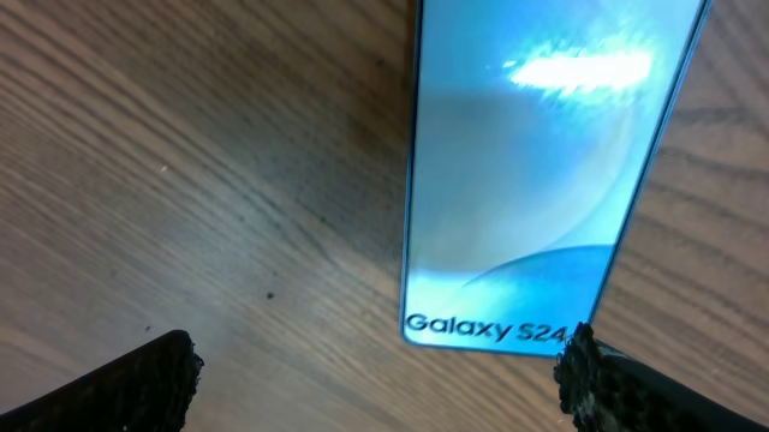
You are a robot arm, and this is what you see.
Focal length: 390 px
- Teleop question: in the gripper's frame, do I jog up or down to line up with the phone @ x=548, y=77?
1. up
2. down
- 1.
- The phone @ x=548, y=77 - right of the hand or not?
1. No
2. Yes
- 2.
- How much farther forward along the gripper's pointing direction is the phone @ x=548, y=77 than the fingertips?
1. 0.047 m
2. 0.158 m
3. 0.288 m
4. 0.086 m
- 1.
